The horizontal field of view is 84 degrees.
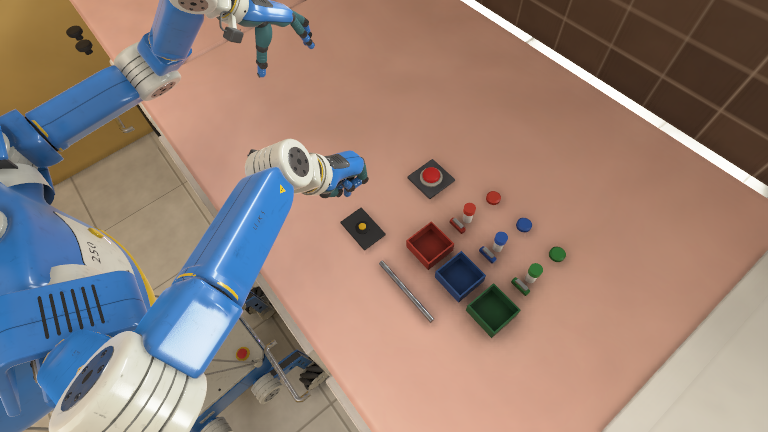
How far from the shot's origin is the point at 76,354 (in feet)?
1.540

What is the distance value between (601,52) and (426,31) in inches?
18.76

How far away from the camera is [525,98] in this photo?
1.095 meters

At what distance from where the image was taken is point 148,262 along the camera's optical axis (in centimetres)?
199.2

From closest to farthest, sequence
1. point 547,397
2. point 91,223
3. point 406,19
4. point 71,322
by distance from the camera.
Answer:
point 71,322 → point 547,397 → point 406,19 → point 91,223

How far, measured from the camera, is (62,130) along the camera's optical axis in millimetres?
813

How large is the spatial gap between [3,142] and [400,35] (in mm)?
959

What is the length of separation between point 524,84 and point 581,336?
65.7cm

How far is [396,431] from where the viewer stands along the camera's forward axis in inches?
28.99

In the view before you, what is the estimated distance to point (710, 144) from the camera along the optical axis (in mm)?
974

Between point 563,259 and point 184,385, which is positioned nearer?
point 184,385

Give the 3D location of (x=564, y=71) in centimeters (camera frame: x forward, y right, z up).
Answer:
(113.4, 48.2, 38.6)

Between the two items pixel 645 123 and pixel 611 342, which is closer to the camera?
pixel 611 342

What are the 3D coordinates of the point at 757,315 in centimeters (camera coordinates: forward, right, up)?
(78.6, 69.2, -18.4)

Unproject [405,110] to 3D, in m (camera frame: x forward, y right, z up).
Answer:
(1.099, 0.056, 0.273)

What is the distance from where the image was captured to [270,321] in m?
1.819

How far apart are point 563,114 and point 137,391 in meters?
1.043

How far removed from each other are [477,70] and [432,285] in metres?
0.631

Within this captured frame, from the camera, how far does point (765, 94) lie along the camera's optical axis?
0.830 meters

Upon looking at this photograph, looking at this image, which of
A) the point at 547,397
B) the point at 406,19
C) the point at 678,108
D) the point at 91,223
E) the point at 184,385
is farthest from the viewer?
the point at 91,223

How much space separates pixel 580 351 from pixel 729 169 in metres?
1.887

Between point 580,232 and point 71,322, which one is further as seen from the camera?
point 580,232

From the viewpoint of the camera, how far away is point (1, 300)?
21.60 inches
